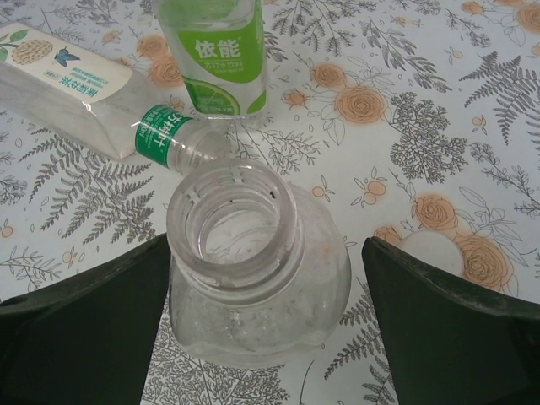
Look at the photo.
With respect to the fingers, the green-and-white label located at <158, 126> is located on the left.
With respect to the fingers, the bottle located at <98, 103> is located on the left.
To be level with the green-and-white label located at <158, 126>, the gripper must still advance 9.9 cm.
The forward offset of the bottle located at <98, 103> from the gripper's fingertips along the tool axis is 10.6 cm.
